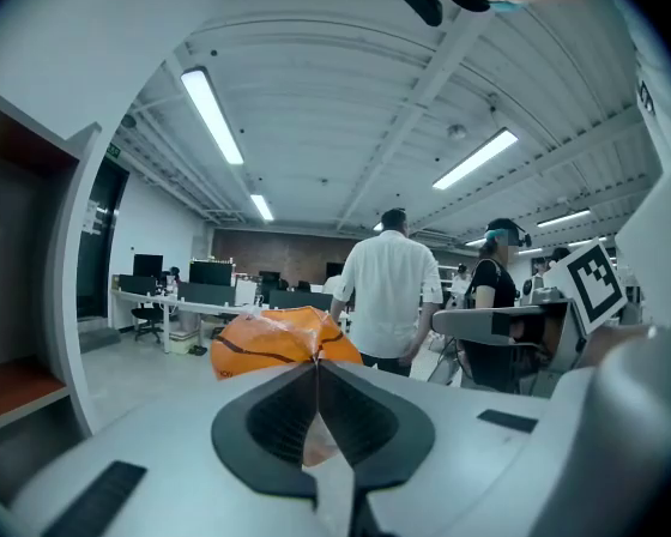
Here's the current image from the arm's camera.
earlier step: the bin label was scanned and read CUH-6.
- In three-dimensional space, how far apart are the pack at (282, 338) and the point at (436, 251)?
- Approx. 20.5 feet.
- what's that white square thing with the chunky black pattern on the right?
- a printed fiducial marker
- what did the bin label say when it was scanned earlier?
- the bin label read CUH-6.
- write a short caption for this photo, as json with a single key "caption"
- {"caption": "a gripper's view of an open office with people, desks and monitors"}
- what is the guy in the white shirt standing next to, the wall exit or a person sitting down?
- he's standing next to a person who's sitting down.
